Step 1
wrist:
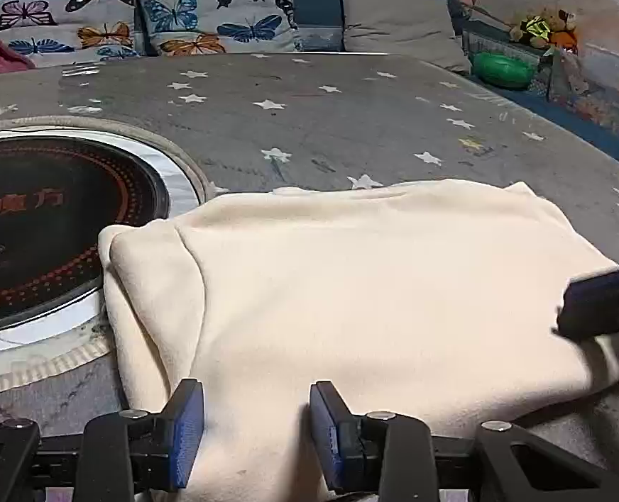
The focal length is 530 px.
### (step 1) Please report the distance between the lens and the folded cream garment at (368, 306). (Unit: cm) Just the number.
19.8

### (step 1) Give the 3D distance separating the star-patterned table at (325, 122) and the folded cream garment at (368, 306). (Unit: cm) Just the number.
28.4

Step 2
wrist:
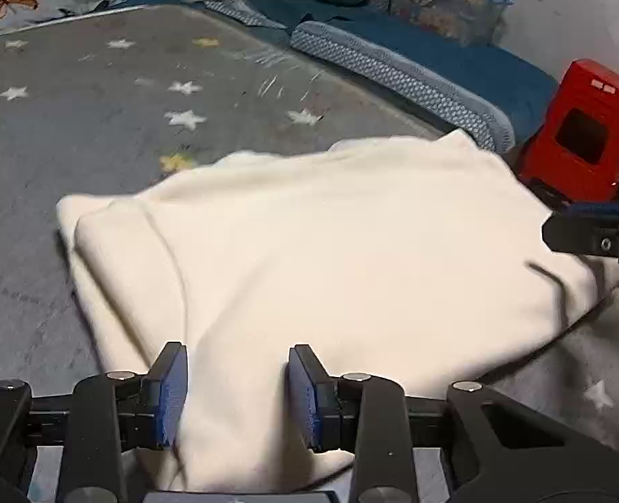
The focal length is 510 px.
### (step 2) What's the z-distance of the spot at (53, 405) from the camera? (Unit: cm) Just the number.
8.7

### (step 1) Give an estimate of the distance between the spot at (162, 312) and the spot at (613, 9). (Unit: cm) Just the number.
240.6

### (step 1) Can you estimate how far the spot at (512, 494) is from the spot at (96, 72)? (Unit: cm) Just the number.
57.1

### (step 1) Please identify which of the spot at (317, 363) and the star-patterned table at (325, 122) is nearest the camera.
spot at (317, 363)

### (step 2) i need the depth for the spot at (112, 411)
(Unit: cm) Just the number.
8.3

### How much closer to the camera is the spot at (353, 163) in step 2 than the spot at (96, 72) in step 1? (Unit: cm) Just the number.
24.3

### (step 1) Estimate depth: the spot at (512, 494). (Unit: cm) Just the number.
6.8

